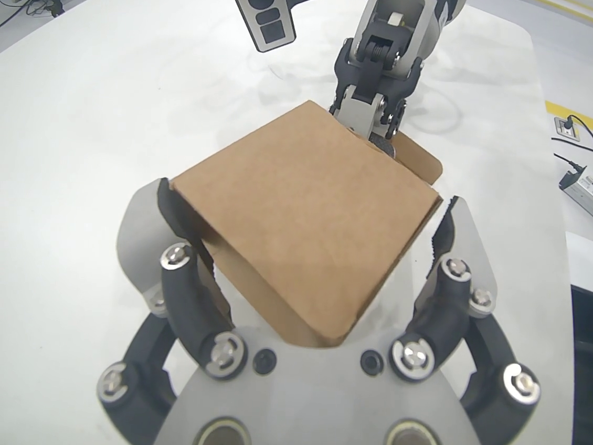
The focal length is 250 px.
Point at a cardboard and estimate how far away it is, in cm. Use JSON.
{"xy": [311, 216], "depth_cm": 9.6}
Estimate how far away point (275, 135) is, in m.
0.115
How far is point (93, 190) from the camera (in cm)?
17.5
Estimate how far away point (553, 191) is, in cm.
22.9
